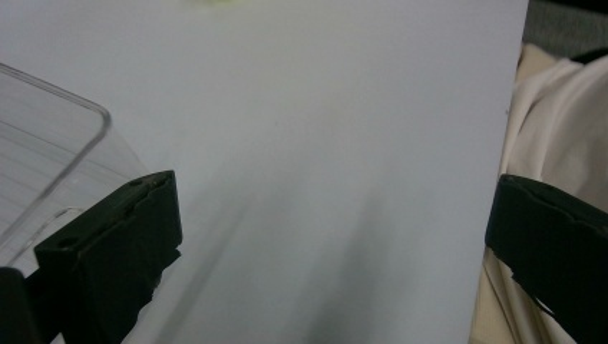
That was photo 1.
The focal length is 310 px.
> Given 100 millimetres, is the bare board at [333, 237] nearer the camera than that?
no
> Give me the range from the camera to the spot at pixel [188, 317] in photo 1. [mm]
That's 156 millimetres.
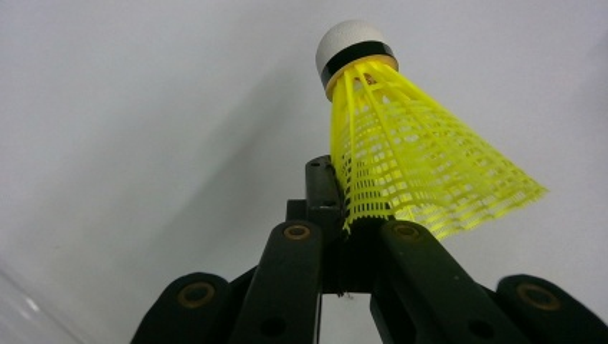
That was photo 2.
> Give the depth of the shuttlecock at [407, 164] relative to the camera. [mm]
Roughly 87 millimetres from the viewpoint.
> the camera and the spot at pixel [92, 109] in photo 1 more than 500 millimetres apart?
no
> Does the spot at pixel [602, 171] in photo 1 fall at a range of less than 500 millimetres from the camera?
yes
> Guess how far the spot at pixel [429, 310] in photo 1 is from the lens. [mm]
163 millimetres, roughly.
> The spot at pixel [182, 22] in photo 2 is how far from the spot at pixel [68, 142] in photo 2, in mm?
About 104 millimetres, straight-line.
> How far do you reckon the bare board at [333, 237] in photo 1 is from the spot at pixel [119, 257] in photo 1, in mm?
Approximately 129 millimetres.
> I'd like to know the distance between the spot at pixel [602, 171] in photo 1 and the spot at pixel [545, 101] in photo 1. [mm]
89 millimetres
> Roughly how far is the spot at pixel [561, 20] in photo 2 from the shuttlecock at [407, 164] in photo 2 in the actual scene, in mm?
214 millimetres
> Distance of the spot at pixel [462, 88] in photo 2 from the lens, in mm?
Approximately 203 millimetres.
